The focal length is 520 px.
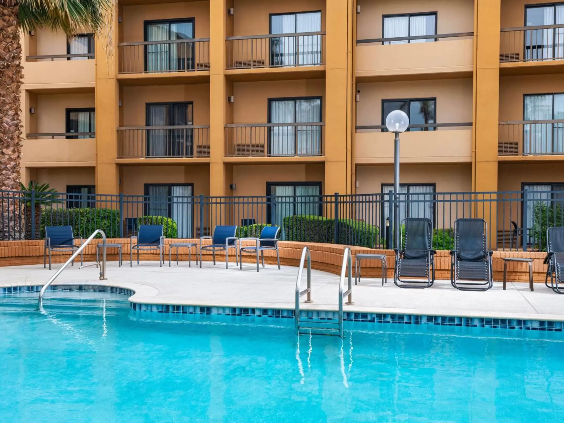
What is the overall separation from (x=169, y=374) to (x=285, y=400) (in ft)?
4.24

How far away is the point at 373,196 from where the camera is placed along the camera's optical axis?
1097 centimetres

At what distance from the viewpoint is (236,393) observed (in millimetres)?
4695

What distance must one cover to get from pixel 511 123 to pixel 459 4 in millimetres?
4236

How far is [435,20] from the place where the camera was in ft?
53.9

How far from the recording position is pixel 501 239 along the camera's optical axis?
15.5 metres

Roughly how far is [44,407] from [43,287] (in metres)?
4.59

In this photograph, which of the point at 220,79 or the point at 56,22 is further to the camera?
the point at 220,79

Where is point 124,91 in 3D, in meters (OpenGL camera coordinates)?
(-5.47, 4.16, -18.32)

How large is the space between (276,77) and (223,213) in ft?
15.4

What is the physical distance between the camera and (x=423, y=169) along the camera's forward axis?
16.6 m

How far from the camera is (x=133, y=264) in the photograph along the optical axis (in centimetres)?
1286

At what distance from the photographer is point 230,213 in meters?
17.1

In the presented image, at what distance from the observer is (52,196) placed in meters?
13.2

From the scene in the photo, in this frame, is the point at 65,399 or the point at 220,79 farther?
the point at 220,79

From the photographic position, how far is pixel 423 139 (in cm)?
1576

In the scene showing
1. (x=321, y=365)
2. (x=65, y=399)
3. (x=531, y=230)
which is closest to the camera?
(x=65, y=399)

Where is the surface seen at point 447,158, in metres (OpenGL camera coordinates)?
(4.98, 1.59, -15.64)

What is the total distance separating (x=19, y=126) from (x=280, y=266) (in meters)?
7.39

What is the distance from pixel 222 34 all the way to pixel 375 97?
526 centimetres

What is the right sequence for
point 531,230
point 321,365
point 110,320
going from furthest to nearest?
point 531,230
point 110,320
point 321,365

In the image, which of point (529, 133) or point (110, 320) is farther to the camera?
point (529, 133)

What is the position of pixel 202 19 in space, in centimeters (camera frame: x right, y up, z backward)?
(-268, 651, -1787)
